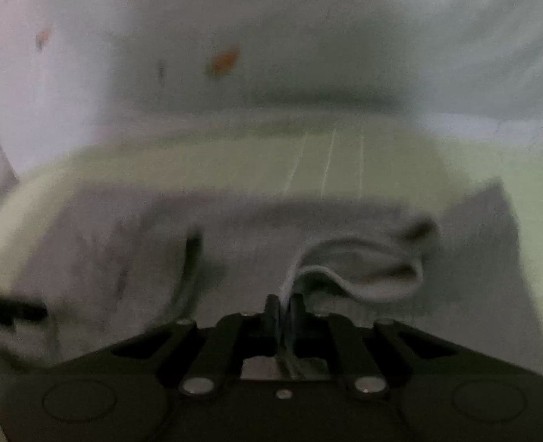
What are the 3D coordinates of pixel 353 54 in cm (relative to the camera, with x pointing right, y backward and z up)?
(10.6, -33.5, 22.3)

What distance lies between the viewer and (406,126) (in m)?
0.326

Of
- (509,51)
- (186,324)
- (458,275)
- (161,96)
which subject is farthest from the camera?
(161,96)

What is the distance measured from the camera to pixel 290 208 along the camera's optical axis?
205 mm

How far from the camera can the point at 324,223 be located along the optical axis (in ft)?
0.648

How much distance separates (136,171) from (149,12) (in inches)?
10.67

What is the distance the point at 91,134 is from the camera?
0.456 metres

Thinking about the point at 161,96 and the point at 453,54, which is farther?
the point at 161,96

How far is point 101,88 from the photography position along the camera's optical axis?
456 mm

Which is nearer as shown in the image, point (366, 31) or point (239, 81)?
point (366, 31)

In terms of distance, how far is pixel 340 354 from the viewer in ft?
0.219

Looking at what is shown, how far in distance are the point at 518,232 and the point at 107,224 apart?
36.1 cm

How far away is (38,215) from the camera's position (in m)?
0.285

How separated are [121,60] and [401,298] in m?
0.545

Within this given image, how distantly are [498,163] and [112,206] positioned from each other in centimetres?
42.1

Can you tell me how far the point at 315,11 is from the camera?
0.304 m

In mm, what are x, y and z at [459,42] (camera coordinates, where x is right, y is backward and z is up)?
(244, -275, 241)
